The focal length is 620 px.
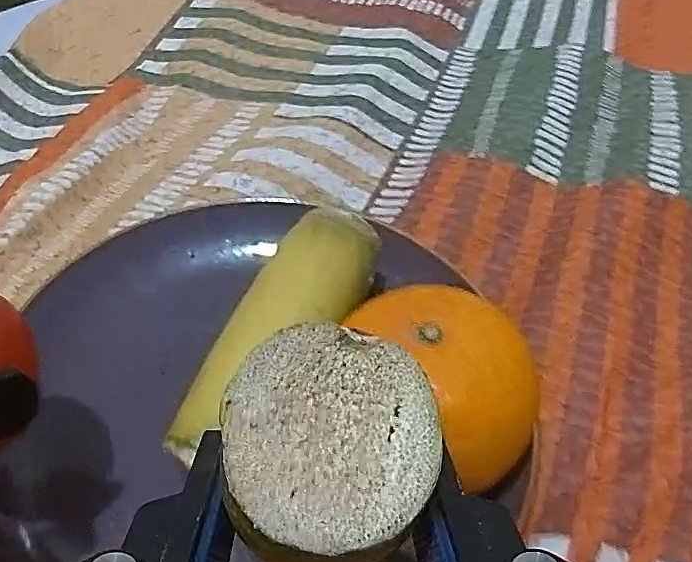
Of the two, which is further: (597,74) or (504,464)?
(597,74)

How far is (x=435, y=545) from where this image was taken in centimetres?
8.6

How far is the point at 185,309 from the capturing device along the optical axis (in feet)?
0.770

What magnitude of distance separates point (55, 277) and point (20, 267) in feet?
0.156

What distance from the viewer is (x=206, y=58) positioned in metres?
0.374

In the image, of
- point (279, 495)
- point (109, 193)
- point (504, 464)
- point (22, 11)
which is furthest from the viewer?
point (22, 11)

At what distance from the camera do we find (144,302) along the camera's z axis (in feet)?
0.770

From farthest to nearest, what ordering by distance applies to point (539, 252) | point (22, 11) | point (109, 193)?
point (22, 11) > point (109, 193) > point (539, 252)

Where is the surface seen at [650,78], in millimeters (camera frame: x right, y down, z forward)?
(188, -125, 334)

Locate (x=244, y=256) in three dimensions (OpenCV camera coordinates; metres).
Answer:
(-0.041, -0.010, 0.247)

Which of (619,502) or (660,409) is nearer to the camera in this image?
(619,502)

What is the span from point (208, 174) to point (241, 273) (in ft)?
0.262

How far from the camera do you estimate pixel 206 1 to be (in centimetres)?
41.2

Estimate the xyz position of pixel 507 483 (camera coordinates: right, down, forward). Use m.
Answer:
(0.051, 0.062, 0.181)

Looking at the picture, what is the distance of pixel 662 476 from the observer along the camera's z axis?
186 mm

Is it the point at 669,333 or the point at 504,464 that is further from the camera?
the point at 669,333

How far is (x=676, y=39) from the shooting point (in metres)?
0.353

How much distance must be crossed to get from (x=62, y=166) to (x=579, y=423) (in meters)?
0.278

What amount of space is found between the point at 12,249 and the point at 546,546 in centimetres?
25.8

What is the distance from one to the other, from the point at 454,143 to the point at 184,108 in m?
0.160

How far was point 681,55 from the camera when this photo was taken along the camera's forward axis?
34.3cm

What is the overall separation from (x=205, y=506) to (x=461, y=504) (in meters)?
0.039

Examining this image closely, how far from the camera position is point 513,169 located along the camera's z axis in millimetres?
298
